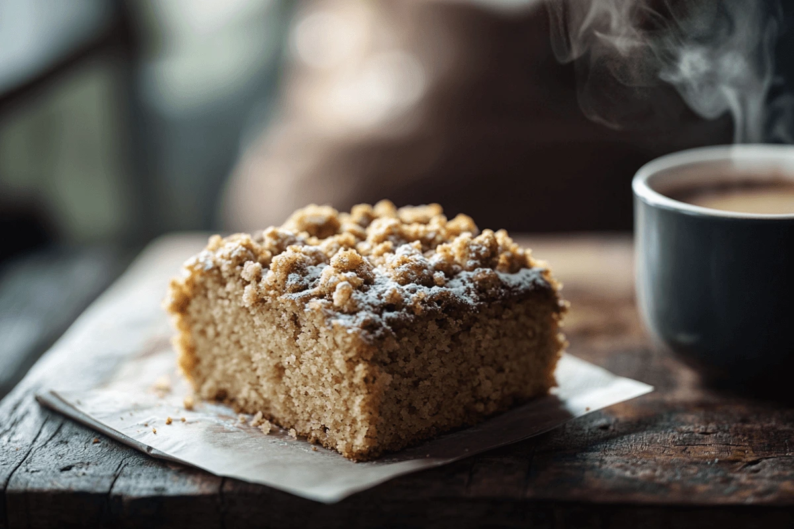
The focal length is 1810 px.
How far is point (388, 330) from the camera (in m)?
0.687
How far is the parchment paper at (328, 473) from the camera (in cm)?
68.4
